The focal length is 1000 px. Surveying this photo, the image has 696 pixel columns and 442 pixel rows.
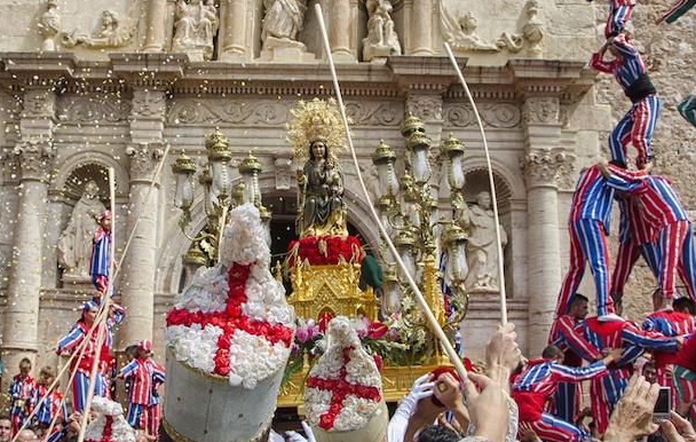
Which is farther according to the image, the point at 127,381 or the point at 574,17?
the point at 574,17

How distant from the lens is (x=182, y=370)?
205 cm

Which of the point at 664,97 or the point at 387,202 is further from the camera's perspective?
the point at 664,97

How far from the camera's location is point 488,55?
14.3 metres

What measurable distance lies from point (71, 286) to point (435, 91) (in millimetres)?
5626

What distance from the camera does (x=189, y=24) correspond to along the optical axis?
46.7 ft

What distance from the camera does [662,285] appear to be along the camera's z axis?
8125mm

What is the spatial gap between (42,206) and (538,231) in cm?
671

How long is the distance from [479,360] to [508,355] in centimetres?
1047

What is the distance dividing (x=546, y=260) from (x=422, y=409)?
1024 cm

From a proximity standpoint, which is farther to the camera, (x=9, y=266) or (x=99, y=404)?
(x=9, y=266)

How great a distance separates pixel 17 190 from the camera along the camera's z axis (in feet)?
44.7

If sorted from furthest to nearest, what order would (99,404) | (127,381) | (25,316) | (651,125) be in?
(25,316) > (127,381) > (651,125) > (99,404)

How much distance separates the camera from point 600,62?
9404mm

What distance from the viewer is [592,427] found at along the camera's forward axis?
28.8ft

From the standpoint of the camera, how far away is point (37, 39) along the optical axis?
14.2 metres

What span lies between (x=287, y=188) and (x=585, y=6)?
5228 millimetres

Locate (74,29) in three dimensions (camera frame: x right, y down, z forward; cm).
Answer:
(-397, -279, 1428)

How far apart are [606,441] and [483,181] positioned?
452 inches

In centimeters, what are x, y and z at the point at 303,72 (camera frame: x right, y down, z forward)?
(-61, -205, 1376)

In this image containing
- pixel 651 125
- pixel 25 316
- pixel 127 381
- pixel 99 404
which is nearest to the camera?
pixel 99 404

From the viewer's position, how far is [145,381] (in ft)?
34.8

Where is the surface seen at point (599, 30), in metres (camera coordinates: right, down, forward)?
(3.64, -2.77, 14.58)
